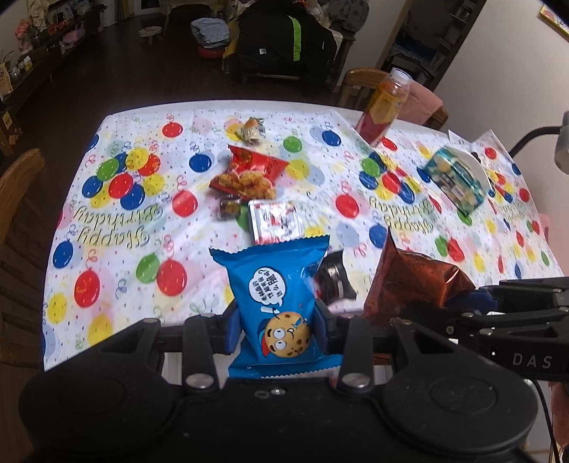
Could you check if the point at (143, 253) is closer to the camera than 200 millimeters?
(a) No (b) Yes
a

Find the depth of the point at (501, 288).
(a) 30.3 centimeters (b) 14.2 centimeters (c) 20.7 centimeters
b

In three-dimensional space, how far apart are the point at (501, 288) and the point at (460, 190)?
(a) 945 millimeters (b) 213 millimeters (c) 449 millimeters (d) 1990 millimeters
c

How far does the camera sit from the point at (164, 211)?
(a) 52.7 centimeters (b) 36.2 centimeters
b

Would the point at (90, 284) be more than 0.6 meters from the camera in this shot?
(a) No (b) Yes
a

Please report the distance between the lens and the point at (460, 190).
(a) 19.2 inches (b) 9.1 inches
a

